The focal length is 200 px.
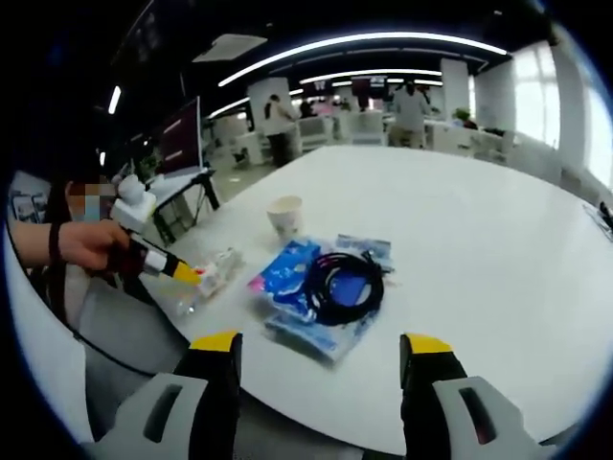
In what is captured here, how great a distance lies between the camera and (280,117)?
9.254 ft

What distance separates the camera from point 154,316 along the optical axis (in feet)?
0.924

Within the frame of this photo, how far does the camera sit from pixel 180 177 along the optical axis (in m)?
0.544

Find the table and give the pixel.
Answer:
(498, 240)

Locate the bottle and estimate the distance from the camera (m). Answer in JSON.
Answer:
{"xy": [215, 273], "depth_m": 0.314}

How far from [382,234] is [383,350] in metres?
0.237

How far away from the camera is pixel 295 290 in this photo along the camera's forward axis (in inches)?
10.57

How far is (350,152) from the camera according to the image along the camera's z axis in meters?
0.967

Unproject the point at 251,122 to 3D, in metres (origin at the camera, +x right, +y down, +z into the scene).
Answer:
(-1.577, -2.840, 4.163)

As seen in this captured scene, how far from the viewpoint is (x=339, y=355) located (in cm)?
20.5

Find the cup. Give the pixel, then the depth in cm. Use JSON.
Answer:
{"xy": [286, 216], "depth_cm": 35.4}

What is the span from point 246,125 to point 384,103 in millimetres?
3163

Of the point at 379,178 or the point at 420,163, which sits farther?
the point at 420,163

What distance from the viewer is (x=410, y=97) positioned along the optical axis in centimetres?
198.5

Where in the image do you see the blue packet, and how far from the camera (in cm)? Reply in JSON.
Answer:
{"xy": [287, 273], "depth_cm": 30.9}

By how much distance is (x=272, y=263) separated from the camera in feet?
1.071

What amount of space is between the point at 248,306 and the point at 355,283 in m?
0.171

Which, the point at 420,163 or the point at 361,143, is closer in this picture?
the point at 420,163

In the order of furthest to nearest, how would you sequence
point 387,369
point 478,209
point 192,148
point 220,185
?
point 220,185
point 192,148
point 478,209
point 387,369

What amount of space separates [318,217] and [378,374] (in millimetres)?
366

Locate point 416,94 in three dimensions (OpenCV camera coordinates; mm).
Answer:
(1329, -1913, 1929)
